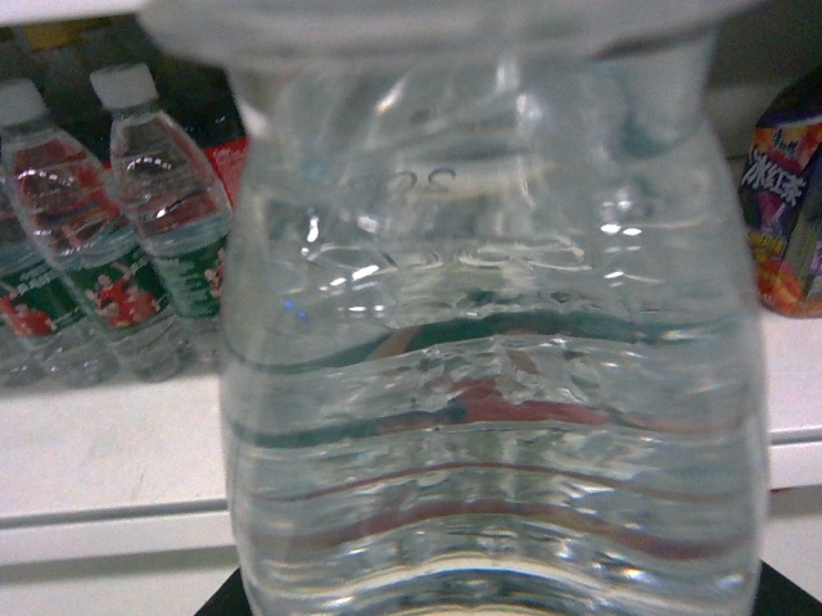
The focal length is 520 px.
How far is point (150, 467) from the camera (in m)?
0.352
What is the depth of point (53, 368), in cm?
42.2
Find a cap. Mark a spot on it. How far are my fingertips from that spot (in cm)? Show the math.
Where the fingertips would meet: pixel (466, 435), depth ≈ 10.1 cm
Cap: pixel (121, 86), depth ≈ 29.5 cm
Forward = object depth - fingertip depth = 29.5 - 10.1 = 19.4 cm
Right of the fingertips ≈ -18.3 cm
Down from the fingertips ≈ -15.8 cm
Total distance = √(forward² + right² + down²) = √(19.4² + (-18.3)² + (-15.8)²) = 31.0 cm
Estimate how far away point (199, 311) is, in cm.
37.3
